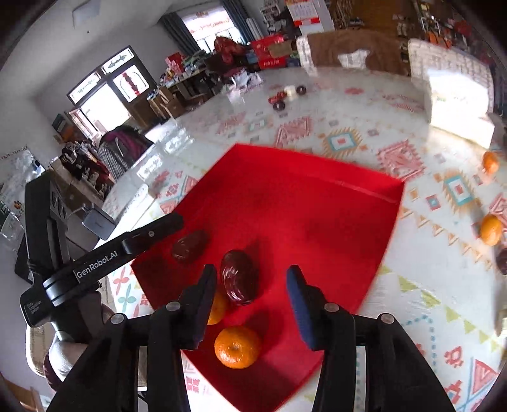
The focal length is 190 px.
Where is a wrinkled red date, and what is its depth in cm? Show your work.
Pixel: (238, 271)
Opposite edges: (231, 250), (249, 303)
Span in pixels = √((249 − 231)² + (303 − 250)²) = 56 px
Real span ≈ 5.0 cm
Depth = focal length × real span ÷ span in pixels = 190 × 5.0 ÷ 56 = 17.0 cm
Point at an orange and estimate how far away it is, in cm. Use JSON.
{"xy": [236, 345], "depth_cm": 12.1}
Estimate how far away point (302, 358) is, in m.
0.122
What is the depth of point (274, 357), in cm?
13.0
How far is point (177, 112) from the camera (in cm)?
354.5
